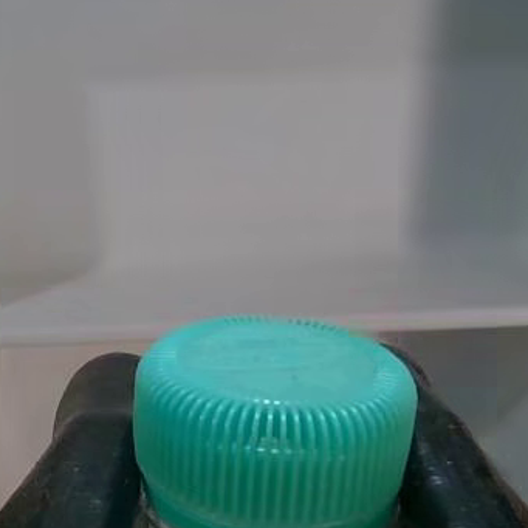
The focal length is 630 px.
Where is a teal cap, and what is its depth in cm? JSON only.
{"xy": [271, 431], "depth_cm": 5.8}
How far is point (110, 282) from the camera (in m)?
0.307
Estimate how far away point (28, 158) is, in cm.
29.6
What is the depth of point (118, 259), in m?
0.314
